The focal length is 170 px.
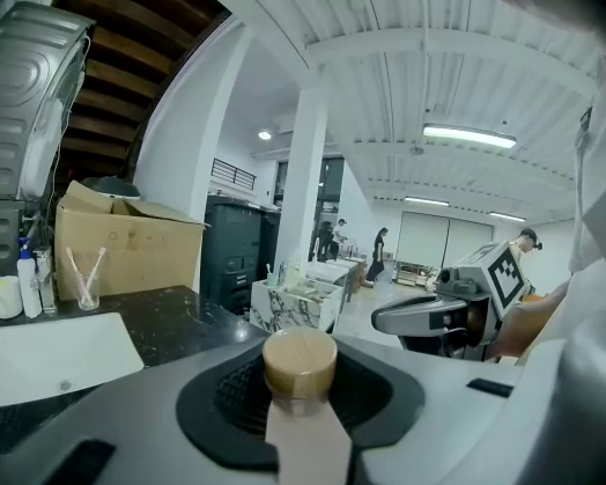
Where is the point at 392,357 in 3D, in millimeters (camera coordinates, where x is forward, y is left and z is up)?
(63, -40, -49)

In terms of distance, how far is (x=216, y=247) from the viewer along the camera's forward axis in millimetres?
1150

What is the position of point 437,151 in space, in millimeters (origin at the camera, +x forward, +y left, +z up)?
(2309, -2191, 1501)

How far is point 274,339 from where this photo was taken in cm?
8.5

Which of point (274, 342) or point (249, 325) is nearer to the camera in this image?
point (274, 342)

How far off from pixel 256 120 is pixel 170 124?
16.971ft

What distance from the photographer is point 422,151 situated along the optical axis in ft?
6.774

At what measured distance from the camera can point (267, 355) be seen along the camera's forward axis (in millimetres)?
74

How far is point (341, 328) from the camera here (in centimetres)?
211.5

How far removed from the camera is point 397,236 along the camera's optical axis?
5532 millimetres

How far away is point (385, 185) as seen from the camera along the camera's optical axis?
14.753 feet

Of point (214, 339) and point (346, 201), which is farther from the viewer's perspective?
point (346, 201)

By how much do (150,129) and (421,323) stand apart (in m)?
2.756

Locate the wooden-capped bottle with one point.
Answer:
[301,420]

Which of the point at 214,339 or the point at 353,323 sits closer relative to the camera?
the point at 214,339

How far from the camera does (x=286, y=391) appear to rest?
0.069 m

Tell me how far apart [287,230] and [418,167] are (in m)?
3.442

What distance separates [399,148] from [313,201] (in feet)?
7.226
